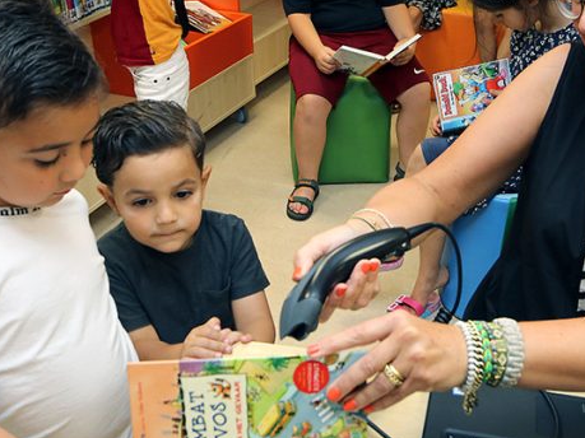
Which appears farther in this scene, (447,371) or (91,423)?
(91,423)

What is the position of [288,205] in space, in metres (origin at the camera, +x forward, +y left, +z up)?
(3.25, 0.01, 0.06)

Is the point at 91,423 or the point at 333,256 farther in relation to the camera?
the point at 91,423

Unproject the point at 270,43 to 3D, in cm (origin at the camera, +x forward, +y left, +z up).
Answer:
(435, 12, 99)

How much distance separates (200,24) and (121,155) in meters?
2.37

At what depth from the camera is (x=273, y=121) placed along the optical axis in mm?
4125

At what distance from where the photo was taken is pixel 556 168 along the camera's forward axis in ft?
4.21

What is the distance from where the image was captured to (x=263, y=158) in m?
3.73

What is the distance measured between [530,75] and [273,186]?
2186 mm

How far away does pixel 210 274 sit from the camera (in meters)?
1.48

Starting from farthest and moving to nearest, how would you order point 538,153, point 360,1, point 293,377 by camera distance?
point 360,1
point 538,153
point 293,377

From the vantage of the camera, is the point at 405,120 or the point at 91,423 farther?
the point at 405,120

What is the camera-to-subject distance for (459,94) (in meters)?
2.61

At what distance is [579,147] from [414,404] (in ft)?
1.79

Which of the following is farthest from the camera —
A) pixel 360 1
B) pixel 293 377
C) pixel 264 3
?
pixel 264 3

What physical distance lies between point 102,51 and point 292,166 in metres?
1.04

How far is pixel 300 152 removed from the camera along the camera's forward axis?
332 centimetres

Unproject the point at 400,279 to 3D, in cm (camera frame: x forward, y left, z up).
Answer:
(286, -41, -23)

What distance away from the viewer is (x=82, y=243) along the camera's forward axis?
114 centimetres

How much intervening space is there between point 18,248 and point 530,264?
84cm

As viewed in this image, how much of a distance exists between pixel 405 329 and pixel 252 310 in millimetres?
703

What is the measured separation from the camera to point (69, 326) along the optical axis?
3.55 ft

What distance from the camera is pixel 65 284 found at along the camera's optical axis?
3.55 feet
